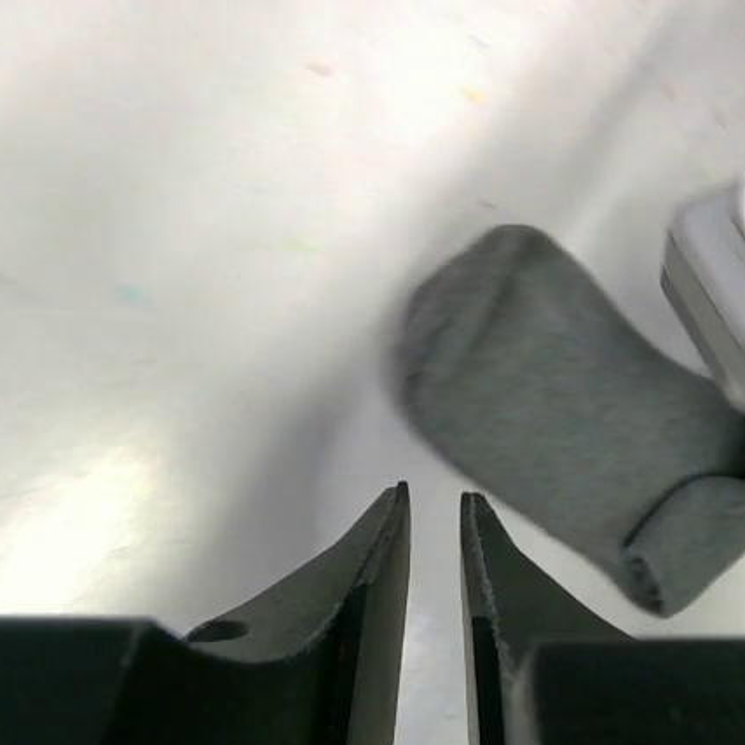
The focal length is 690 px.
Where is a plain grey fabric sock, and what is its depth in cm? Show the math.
Location: (527, 382)
Endpoints: (425, 285), (737, 556)
Size in pixels = √((737 − 425)² + (556 − 285)²) = 413 px
True size ≈ 15.4 cm
Depth = focal length × true size / size in pixels = 690 × 15.4 / 413 = 25.7 cm
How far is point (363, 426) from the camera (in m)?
0.24
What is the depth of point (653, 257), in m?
0.28
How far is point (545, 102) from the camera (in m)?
0.27
